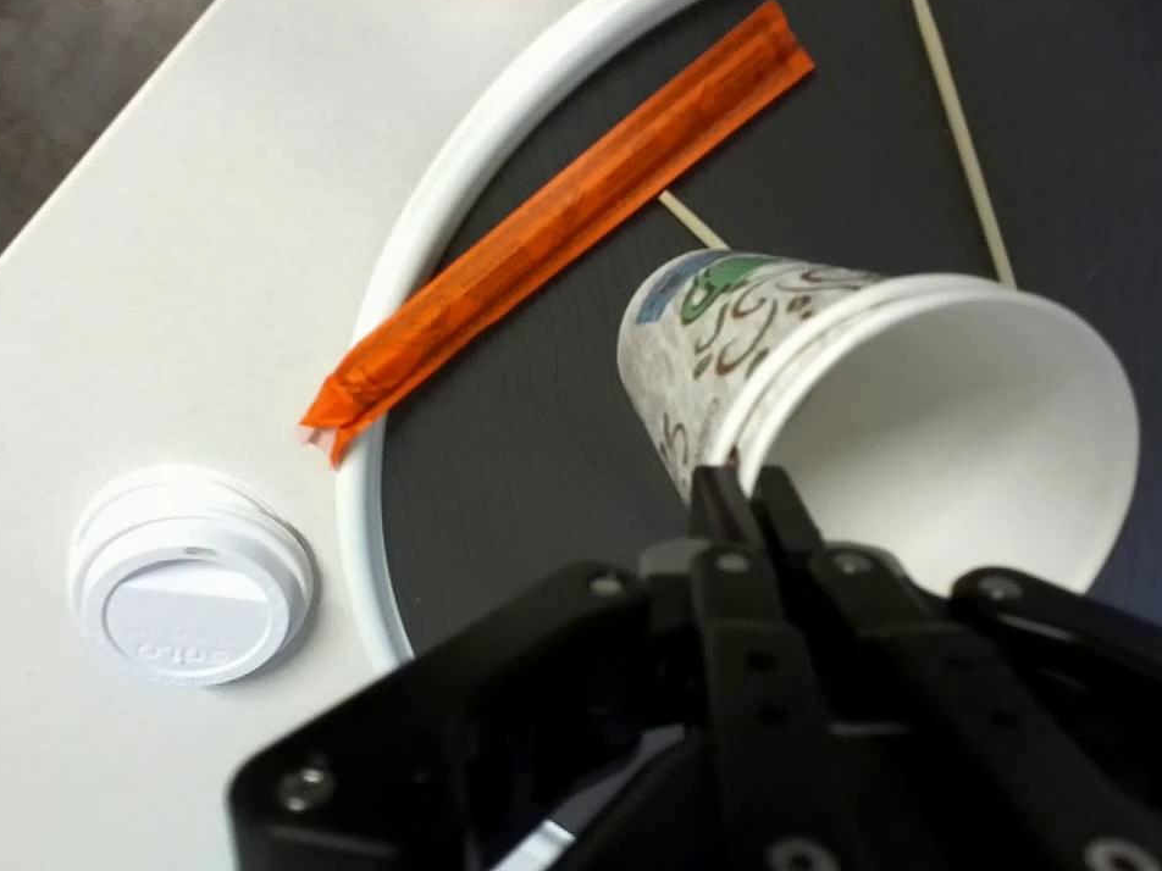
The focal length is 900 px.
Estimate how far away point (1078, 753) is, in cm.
8.2
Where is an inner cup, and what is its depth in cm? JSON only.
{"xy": [950, 436], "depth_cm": 22.2}
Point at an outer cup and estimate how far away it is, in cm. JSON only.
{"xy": [928, 390], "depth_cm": 22.0}
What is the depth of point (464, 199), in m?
0.304
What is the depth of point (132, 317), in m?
0.334
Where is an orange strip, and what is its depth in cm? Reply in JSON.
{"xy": [754, 64], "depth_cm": 29.2}
